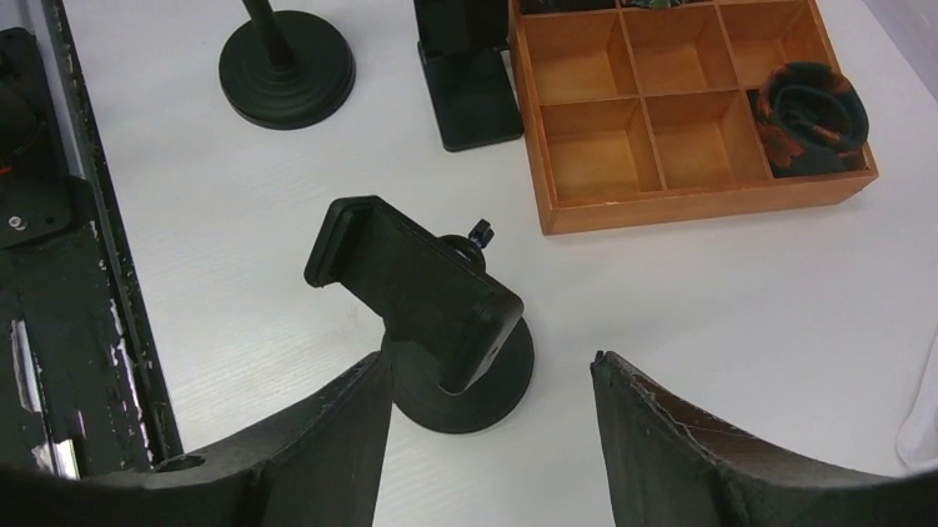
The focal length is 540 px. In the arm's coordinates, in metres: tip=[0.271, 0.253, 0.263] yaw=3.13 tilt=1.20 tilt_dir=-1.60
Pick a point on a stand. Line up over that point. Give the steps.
Stand: at (402, 281)
Spot straight below the gripper: (473, 430)
Offset right in the picture: about -0.029 m
Offset up in the picture: about 0.035 m
Picture right, in the arm's axes = (cos(yaw), sin(yaw)) = (cos(3.13), sin(3.13)) = (-1.000, 0.012)
Picture up, in the arm's axes = (-sin(yaw), cos(yaw)) = (-0.012, -1.000)
Move = offset right * picture right + offset up * picture up = -0.029 * (-1.000, 0.012) + 0.035 * (-0.012, -1.000) = (0.029, -0.035) m
Goal = tip + move = (0.271, 0.253) + (0.029, -0.035) = (0.300, 0.218) m
Distance to move = sqrt(0.029^2 + (-0.035)^2) = 0.045 m
Lined up before the move (within 0.02 m)? 0.045 >= 0.02, so no
